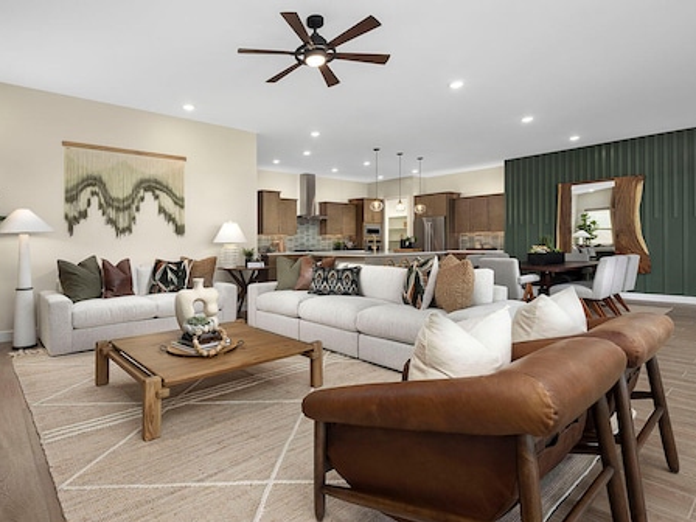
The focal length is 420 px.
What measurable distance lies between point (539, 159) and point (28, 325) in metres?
8.88

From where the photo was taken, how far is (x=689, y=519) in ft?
5.72

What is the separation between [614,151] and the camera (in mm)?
7972

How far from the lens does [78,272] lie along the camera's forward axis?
13.1 ft

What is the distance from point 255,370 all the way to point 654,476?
96.7 inches

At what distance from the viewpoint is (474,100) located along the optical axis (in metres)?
5.33

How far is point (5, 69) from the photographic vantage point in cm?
373

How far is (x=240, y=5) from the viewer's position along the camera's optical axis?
9.85 ft

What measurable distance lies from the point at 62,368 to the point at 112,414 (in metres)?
1.22

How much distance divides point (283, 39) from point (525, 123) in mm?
4259

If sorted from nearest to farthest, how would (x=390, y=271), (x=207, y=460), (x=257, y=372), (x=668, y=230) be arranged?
(x=207, y=460) → (x=257, y=372) → (x=390, y=271) → (x=668, y=230)

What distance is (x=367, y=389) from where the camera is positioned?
127 cm

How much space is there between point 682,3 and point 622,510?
12.2 ft

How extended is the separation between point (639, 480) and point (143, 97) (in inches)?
208

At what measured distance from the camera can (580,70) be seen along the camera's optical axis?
15.1ft

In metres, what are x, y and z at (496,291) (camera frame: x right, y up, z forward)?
(1.27, -0.27, 3.88)

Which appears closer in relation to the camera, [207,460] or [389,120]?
[207,460]

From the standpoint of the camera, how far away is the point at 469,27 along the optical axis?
11.6ft

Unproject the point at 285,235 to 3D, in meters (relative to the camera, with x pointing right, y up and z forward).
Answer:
(-1.47, 0.58, 9.35)

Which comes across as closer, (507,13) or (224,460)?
(224,460)

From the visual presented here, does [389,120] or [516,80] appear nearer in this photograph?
[516,80]

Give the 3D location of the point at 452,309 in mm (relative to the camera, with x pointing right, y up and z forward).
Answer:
(813, -391, 3495)

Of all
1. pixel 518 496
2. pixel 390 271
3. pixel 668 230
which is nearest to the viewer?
pixel 518 496
